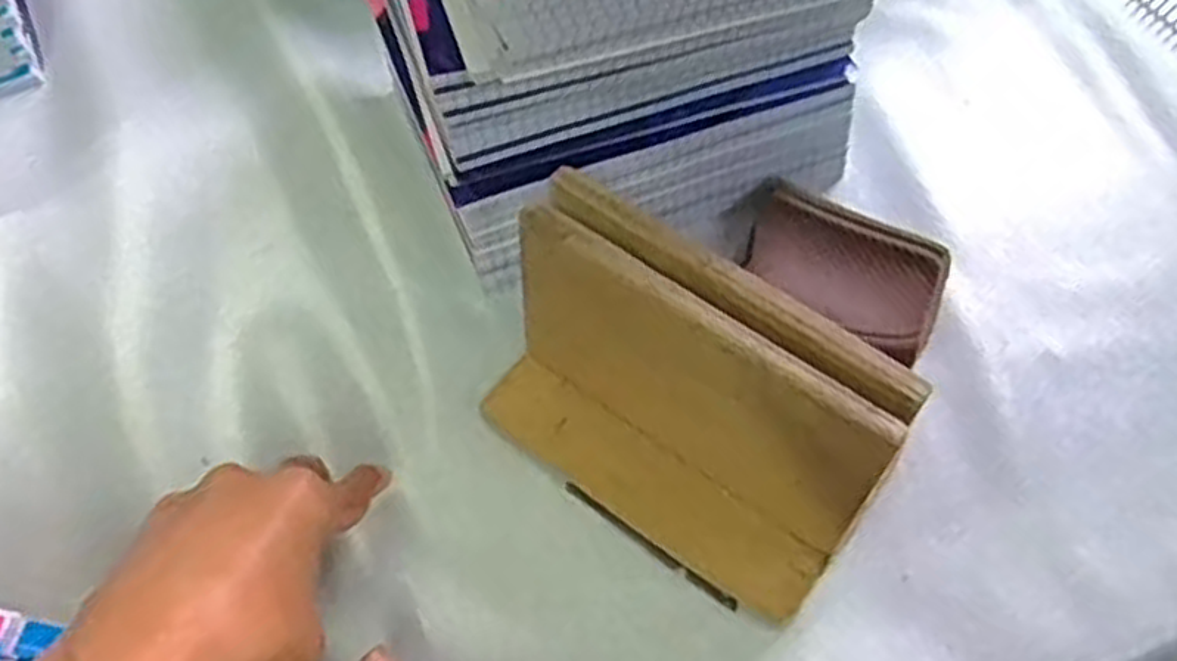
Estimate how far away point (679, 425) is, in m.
0.36
